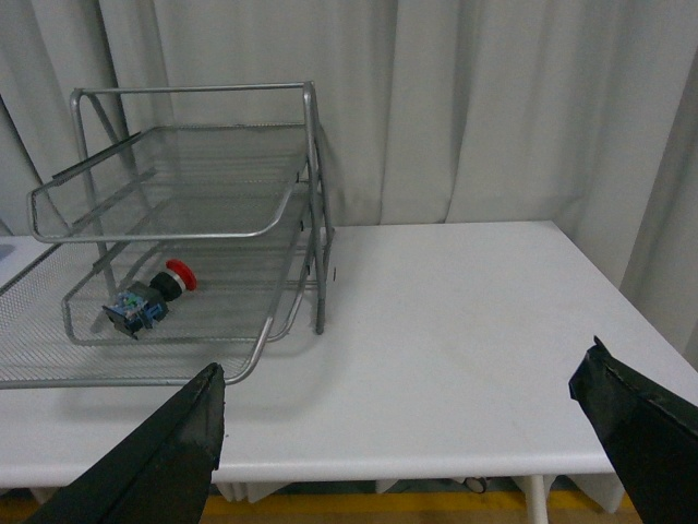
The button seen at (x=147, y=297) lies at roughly 15.8 in from the camera.
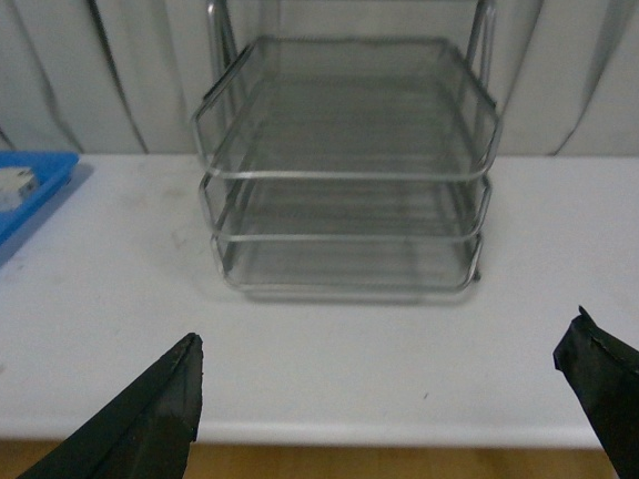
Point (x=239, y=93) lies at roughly 20.3 in from the camera.
